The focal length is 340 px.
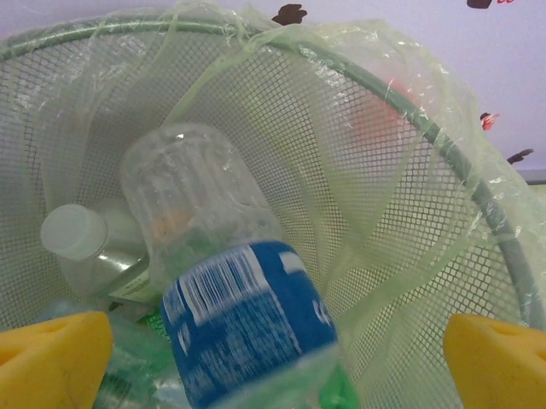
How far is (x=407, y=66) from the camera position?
0.538 feet

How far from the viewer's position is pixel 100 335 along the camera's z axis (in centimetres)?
8.9

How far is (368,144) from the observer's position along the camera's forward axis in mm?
184

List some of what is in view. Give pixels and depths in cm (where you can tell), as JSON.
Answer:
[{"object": "bin", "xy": [478, 198], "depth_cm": 14.4}, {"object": "blue-labelled bottle", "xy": [243, 316]}]

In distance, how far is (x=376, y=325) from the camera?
214 millimetres

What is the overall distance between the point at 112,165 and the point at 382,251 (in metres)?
0.18

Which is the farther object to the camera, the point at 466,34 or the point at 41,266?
the point at 466,34

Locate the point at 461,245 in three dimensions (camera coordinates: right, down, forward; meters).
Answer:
(0.084, 0.018, 0.148)

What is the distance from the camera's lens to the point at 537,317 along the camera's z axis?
0.12 metres

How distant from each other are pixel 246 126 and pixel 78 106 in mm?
96

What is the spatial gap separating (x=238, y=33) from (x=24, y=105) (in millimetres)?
110

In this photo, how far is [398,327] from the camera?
0.19 meters

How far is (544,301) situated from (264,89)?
0.533ft

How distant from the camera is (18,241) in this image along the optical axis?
7.44 inches

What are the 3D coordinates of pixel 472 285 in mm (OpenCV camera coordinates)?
(89, 36, 148)

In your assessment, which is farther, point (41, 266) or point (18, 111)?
point (41, 266)

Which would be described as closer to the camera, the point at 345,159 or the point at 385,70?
the point at 385,70

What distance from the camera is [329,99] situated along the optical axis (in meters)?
0.18
